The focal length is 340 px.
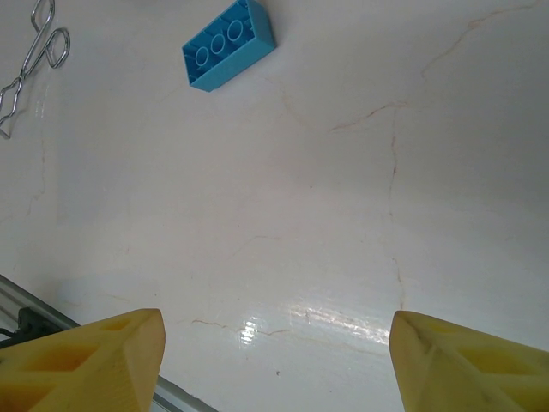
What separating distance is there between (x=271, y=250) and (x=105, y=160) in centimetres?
22.9

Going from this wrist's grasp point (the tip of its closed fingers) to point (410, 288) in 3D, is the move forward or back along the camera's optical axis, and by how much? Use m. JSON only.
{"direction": "forward", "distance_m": 0.082}

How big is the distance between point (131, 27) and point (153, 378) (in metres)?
0.333

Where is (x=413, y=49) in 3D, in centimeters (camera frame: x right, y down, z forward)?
(7.2, -8.0, 17.2)

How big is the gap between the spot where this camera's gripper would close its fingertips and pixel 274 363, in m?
0.154

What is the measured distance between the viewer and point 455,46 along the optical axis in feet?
0.527

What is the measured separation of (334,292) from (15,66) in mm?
574

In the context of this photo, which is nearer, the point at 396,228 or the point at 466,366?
the point at 466,366

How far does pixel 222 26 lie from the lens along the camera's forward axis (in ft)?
0.734

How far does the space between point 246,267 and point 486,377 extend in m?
0.191

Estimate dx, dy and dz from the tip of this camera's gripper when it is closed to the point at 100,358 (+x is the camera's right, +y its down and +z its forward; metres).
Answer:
(-0.035, -0.004, -0.029)

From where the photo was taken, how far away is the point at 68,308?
1.365 ft

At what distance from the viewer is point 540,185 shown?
0.143m

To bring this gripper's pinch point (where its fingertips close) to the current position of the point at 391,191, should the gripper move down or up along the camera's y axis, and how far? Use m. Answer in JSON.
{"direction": "up", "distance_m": 0.041}

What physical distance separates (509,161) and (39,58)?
1.740 ft

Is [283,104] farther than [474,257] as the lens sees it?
Yes

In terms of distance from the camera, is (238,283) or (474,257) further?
(238,283)

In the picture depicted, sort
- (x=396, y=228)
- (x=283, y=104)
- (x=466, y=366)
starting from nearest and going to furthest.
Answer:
(x=466, y=366)
(x=396, y=228)
(x=283, y=104)

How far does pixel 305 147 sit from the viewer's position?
8.28 inches

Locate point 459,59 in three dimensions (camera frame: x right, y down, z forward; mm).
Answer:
(89, -70, 160)

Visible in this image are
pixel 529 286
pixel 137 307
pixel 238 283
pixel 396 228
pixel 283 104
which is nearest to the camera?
pixel 529 286

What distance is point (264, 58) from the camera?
0.228m

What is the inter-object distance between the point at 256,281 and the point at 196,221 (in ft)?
0.240

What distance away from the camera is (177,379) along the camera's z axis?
0.292 metres

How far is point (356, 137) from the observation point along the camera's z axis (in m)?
0.191

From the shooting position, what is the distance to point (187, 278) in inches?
11.01

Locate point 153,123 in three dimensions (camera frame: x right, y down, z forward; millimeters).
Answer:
(-107, -74, 301)
